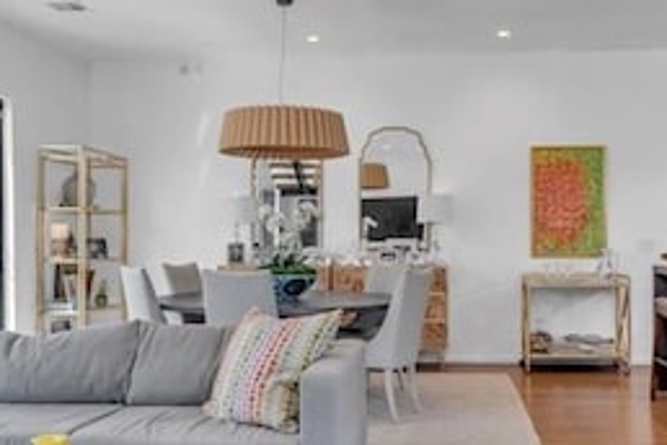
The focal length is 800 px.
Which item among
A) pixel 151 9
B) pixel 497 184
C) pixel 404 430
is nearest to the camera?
pixel 404 430

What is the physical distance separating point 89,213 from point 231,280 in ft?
10.2

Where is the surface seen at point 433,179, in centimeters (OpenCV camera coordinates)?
(94, -39, 743)

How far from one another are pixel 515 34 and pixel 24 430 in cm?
509

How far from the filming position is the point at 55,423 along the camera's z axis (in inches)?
123

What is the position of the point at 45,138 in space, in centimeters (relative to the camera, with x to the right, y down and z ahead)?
(-251, -73, 725)

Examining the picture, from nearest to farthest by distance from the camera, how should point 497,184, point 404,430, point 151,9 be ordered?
point 404,430 → point 151,9 → point 497,184

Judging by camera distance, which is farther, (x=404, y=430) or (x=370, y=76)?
(x=370, y=76)

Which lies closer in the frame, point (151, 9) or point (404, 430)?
point (404, 430)

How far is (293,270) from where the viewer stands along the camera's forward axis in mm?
4719

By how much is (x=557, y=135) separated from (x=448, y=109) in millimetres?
1024

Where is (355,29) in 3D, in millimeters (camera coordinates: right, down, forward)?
(197, -1556, 6590)

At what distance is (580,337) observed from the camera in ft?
23.2

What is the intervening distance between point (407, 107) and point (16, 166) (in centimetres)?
342

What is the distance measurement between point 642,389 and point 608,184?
2.07m

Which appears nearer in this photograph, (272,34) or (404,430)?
(404,430)

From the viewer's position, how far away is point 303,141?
4216 mm

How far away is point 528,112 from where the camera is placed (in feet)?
24.0

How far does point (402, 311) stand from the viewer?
4.80 m

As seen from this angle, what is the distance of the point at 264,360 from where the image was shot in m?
3.09

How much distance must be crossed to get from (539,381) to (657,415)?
1.40 meters

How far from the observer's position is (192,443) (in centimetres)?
293

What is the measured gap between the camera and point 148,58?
7.80 m
